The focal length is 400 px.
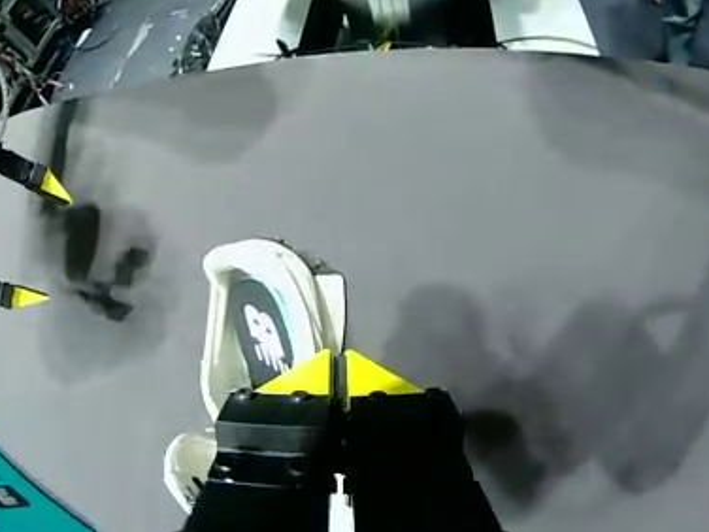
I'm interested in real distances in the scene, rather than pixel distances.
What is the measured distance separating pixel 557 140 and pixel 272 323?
30.6 centimetres

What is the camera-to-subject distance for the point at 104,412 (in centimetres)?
36.4

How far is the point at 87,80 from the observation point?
173.0 centimetres

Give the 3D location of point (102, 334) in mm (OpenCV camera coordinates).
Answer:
(-286, 89, 390)

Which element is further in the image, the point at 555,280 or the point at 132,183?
the point at 132,183

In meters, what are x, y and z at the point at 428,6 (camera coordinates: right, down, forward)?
(0.149, -0.504, 0.655)

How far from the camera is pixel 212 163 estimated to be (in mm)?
416

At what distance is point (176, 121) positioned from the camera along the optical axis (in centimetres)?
44.8

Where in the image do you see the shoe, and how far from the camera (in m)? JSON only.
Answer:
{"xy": [263, 332], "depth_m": 0.281}

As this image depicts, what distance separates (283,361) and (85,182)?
0.414 meters

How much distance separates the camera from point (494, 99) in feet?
1.191

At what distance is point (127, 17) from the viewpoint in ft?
6.035

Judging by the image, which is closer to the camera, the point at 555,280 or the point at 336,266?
the point at 555,280

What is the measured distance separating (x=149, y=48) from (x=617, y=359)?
2.234 metres

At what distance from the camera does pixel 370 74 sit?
0.402 meters

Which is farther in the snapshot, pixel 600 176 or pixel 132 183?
pixel 132 183

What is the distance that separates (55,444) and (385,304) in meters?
0.453

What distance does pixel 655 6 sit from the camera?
1.137m
